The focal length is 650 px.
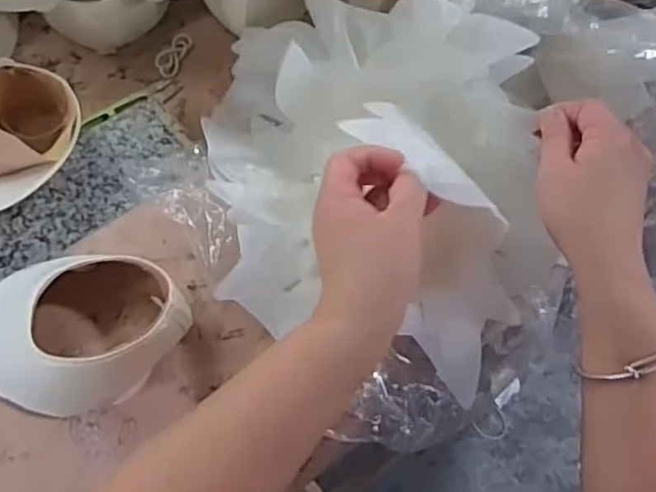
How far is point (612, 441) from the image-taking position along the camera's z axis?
0.378 m

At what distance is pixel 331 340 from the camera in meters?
0.351

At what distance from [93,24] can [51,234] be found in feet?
0.606

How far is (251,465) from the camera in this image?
12.65 inches

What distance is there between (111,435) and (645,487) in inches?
12.59

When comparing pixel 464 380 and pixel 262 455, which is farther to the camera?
pixel 464 380

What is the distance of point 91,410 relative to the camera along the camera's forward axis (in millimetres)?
422

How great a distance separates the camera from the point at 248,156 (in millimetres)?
510

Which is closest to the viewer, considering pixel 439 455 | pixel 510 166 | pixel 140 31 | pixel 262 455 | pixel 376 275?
pixel 262 455

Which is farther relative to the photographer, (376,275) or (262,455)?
(376,275)

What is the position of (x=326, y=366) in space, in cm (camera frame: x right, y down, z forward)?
(-0.1, 6.4, 34.8)

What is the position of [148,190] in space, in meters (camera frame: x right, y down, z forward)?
(-0.128, -0.039, 0.465)

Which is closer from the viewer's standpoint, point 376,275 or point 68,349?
point 376,275

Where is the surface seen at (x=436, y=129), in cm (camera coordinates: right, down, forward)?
(7.8, -8.3, 46.6)

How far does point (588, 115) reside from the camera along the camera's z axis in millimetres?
413

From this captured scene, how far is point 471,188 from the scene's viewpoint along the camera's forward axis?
41.3cm

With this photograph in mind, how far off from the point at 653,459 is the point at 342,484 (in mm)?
702

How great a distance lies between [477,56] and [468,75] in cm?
1.3

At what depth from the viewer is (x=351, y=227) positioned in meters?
0.375

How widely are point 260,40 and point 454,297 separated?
0.909 feet

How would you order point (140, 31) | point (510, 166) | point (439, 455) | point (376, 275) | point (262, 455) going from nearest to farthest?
point (262, 455), point (376, 275), point (510, 166), point (140, 31), point (439, 455)

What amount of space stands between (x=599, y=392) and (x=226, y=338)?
0.242 m

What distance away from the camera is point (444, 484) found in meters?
1.100
